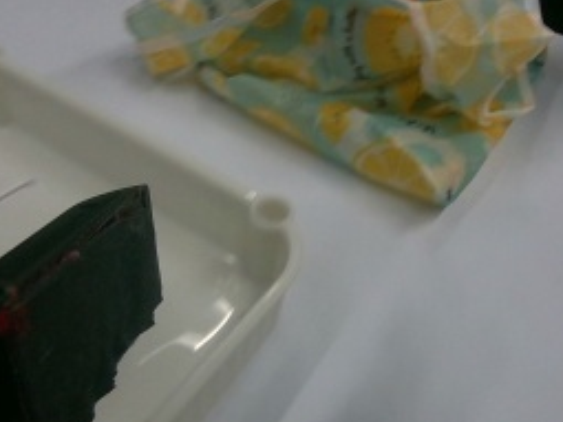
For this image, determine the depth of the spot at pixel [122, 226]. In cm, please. 8.3
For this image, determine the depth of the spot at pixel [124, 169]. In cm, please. 22.1
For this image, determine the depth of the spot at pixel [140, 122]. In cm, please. 27.5
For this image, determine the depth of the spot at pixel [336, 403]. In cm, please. 17.2
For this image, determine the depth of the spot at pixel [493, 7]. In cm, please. 22.9
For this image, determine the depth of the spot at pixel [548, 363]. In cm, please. 18.6
